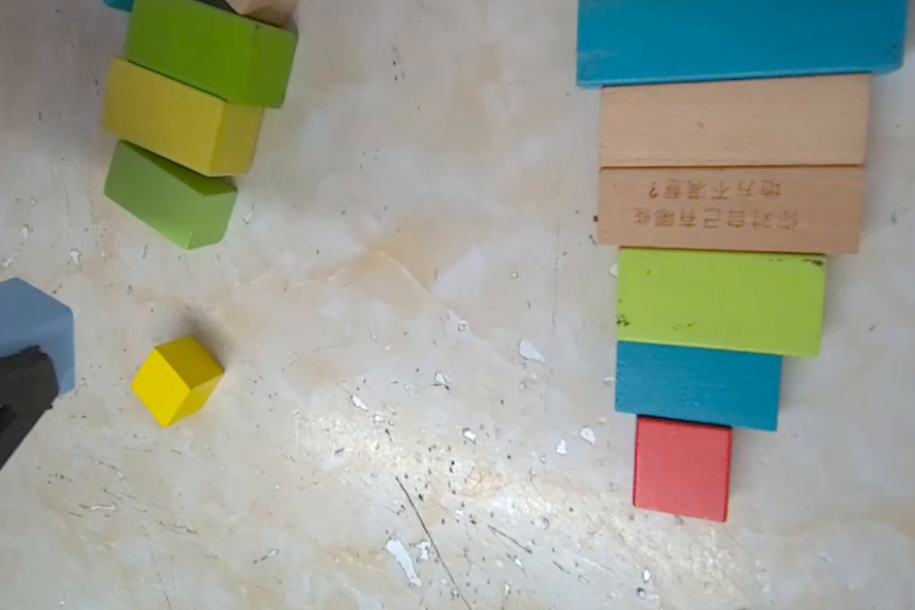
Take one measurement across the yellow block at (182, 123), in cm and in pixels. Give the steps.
Actual size: about 6.6 cm
Edges: (105, 95), (254, 150)
Size in the image = sqrt((254 - 105)^2 + (150 - 95)^2) = 159 px
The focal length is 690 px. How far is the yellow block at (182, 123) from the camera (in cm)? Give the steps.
Depth = focal length * actual size / size in the image = 690 * 6.6 / 159 = 28.6 cm
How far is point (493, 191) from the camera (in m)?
0.26
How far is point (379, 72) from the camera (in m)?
0.28
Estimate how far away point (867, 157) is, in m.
0.21
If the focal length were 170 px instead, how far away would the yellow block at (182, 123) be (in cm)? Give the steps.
Depth = focal length * actual size / size in the image = 170 * 6.6 / 159 = 7.1 cm
